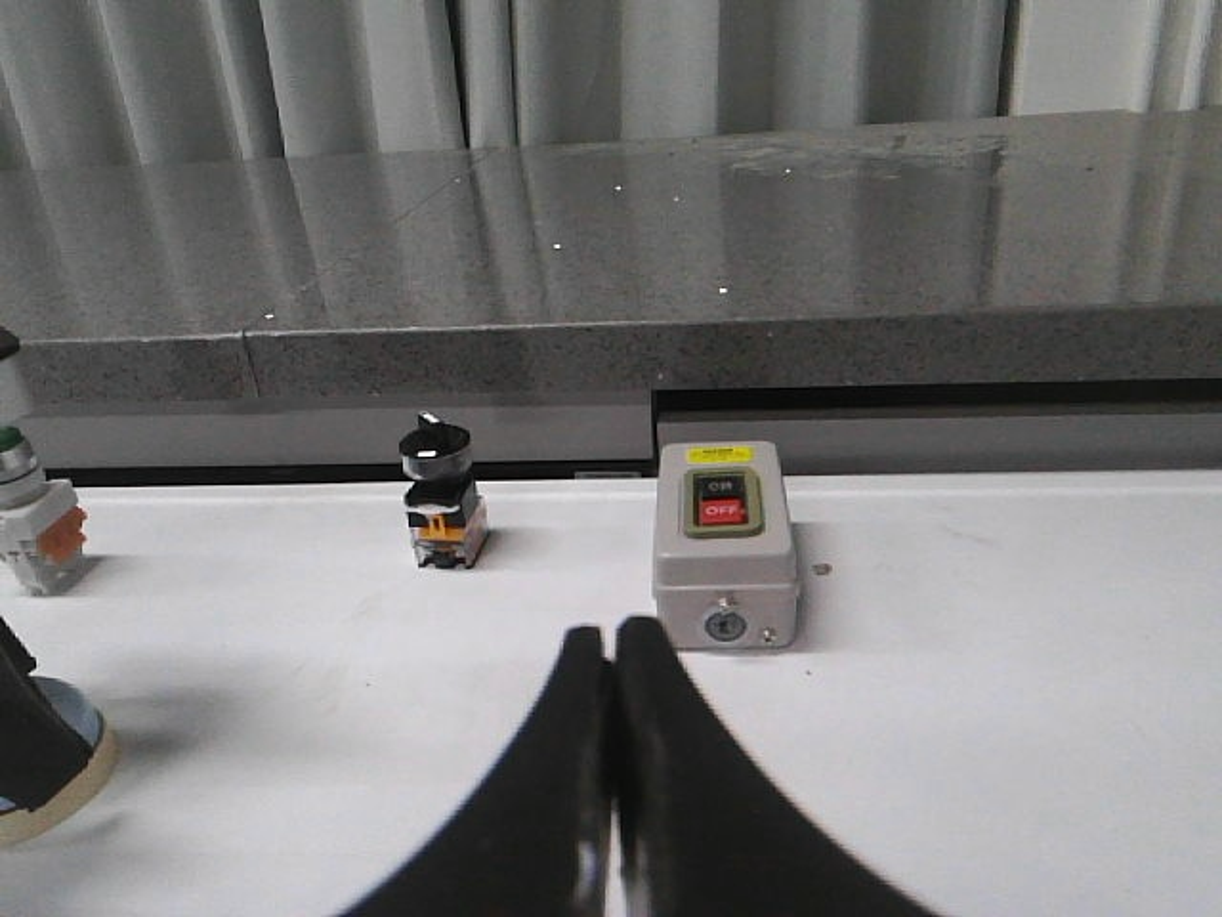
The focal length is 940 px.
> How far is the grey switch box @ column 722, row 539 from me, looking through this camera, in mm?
I'd say 382 mm.
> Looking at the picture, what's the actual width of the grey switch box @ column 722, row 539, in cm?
Around 5.6 cm across.
